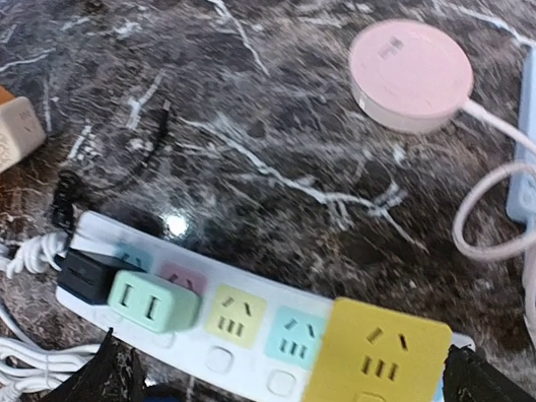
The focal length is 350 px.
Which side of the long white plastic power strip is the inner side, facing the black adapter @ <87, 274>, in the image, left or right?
left
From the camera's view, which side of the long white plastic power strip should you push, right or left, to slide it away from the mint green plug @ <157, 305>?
left
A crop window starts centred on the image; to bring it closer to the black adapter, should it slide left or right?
left
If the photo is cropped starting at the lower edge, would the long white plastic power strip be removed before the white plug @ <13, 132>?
yes
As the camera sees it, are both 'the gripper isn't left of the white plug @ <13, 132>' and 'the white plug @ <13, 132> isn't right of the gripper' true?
yes
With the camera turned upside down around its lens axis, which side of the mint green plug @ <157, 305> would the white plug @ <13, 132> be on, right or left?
right
